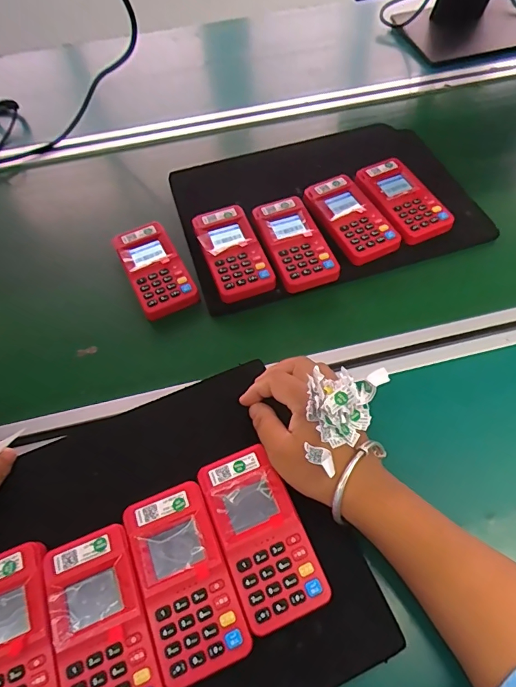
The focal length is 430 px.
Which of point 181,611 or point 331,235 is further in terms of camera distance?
point 331,235

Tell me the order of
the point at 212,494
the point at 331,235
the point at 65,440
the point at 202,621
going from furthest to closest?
1. the point at 331,235
2. the point at 65,440
3. the point at 212,494
4. the point at 202,621

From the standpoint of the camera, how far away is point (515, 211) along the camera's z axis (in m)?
0.892

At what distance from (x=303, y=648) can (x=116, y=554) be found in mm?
146

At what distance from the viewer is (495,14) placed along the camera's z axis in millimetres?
753

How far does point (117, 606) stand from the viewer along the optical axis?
294mm

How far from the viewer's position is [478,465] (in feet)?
1.209

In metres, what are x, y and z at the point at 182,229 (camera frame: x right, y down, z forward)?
(-0.089, -0.134, 0.505)

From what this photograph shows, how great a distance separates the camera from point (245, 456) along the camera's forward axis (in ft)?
1.120

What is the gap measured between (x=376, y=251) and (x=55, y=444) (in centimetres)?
37.4

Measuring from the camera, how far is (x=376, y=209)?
1.609 feet

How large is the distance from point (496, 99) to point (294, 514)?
2.575ft

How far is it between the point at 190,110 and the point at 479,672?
0.906 meters

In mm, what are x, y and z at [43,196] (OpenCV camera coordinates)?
(-350, -240, 698)

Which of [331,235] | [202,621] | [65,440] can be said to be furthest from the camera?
[331,235]

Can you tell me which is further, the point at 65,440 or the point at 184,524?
the point at 65,440

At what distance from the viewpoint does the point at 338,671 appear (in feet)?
0.954

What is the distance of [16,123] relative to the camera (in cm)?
63.3

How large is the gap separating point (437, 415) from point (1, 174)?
2.177ft

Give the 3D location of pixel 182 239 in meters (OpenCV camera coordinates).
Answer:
(-0.086, -0.120, 0.493)

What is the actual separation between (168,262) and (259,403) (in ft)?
0.649

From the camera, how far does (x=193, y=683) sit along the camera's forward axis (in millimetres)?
275

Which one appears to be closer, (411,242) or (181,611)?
(181,611)
